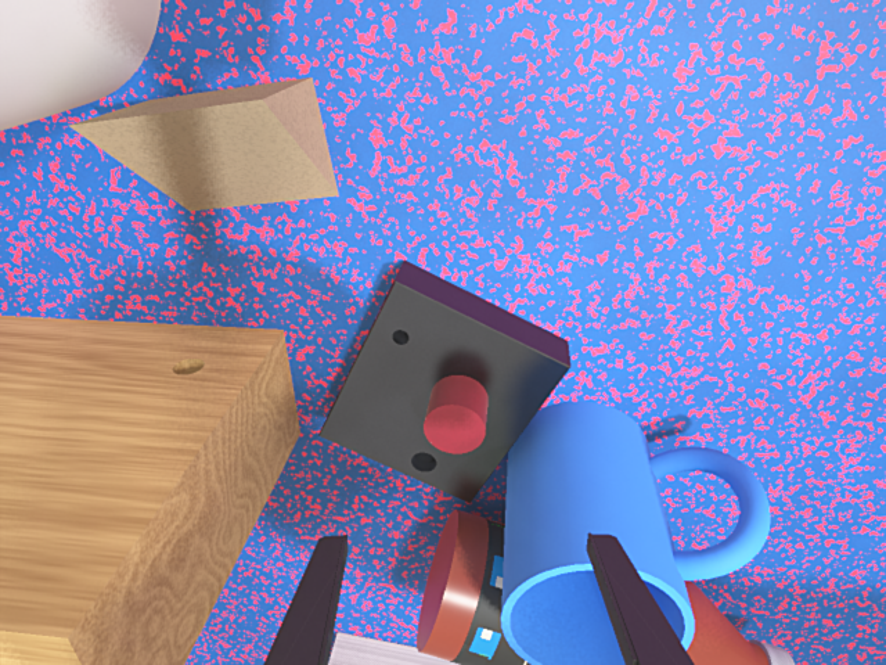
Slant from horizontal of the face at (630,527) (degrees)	90
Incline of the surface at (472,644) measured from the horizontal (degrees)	10
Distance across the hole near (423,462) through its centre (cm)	1.2
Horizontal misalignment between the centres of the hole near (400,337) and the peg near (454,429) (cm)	3.7
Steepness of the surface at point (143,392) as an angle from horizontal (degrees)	90
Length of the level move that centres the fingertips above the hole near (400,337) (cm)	3.5
